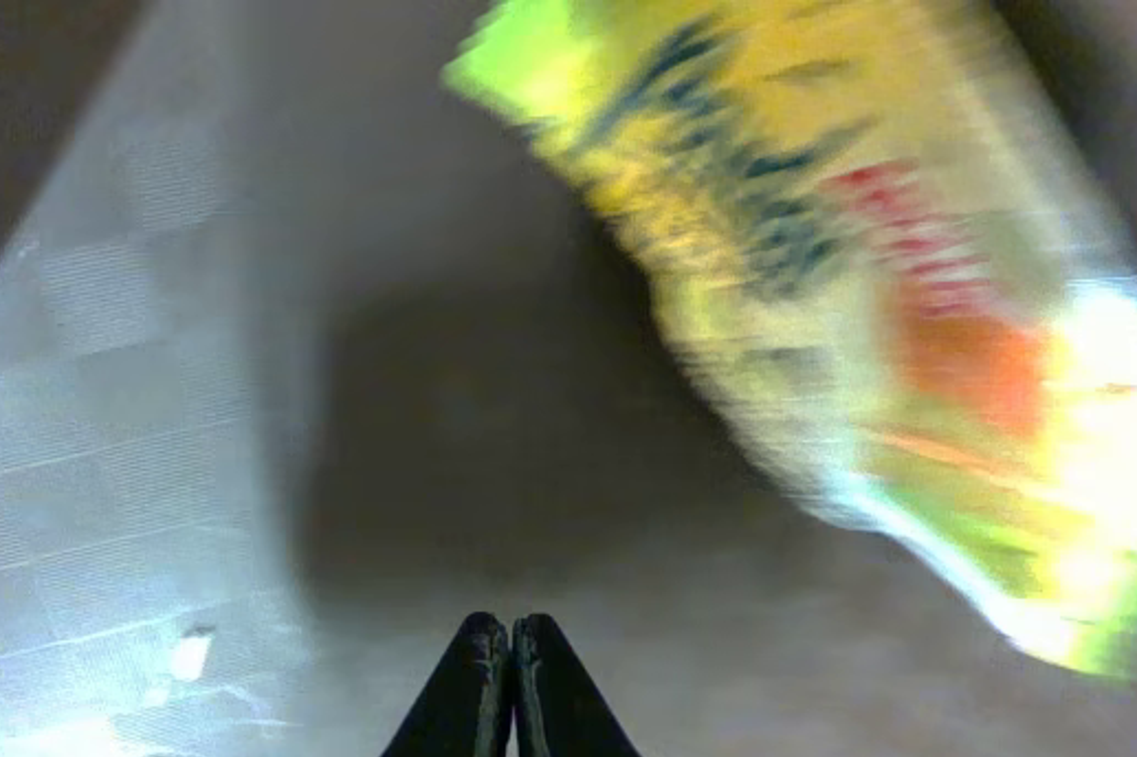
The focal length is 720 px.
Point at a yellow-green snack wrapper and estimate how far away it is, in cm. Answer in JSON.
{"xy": [924, 328], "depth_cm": 10.1}
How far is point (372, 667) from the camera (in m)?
0.104
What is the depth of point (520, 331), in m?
0.096
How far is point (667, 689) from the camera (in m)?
0.114
